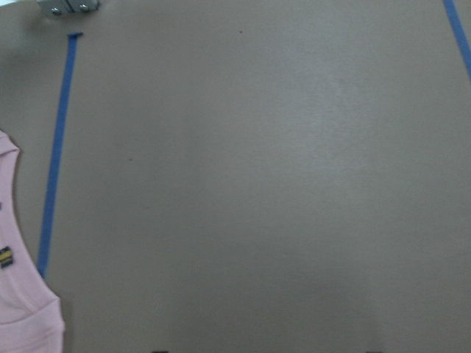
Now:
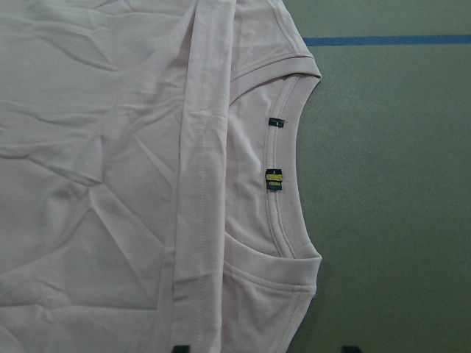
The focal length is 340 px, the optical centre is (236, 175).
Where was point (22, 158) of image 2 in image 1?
out of view
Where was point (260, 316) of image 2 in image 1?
out of view
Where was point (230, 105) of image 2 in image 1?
out of view
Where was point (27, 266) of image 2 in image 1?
out of view
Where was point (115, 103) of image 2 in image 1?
out of view
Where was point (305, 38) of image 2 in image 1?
out of view
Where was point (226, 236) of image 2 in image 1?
out of view
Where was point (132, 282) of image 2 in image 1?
out of view
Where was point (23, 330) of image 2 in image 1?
out of view
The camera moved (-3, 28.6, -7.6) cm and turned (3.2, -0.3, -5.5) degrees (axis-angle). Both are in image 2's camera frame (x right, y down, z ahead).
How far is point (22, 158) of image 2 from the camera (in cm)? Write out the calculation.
In image 1: out of view, so can't triangulate
Estimated depth: about 27.3 cm
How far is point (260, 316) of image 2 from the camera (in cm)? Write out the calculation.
In image 1: out of view, so can't triangulate
Estimated depth: about 21.3 cm
